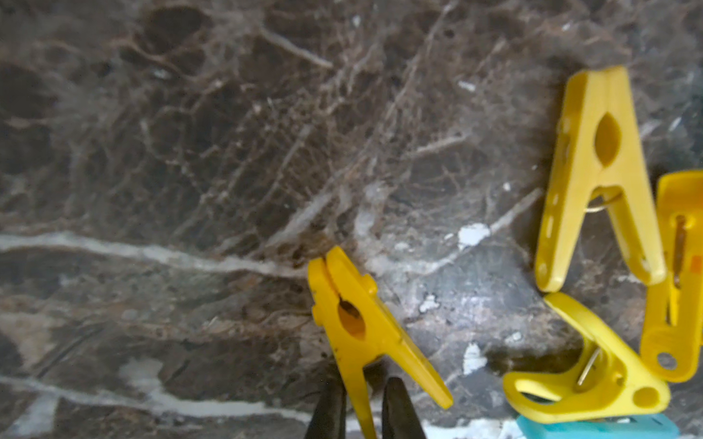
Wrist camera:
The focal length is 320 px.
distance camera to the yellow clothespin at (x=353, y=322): 8 cm
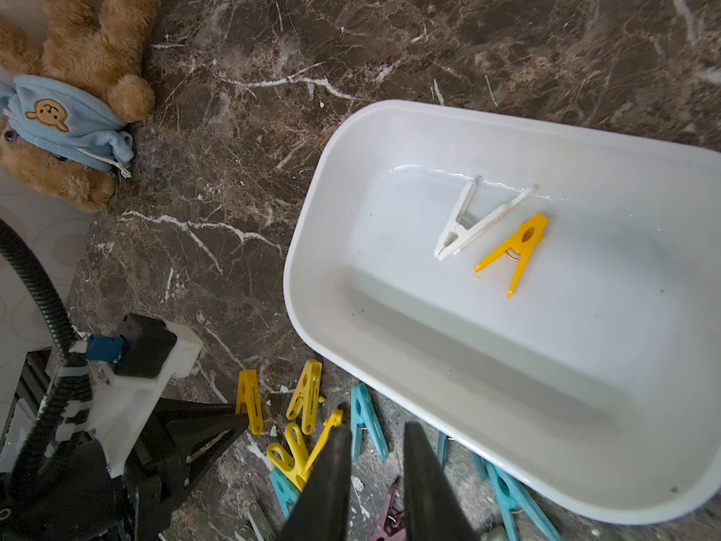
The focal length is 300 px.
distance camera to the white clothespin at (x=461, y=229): 21 cm
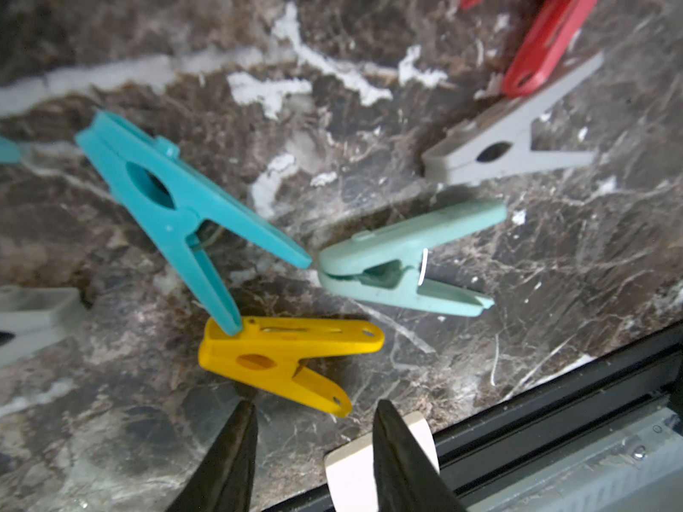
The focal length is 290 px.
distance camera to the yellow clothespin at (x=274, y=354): 8 cm
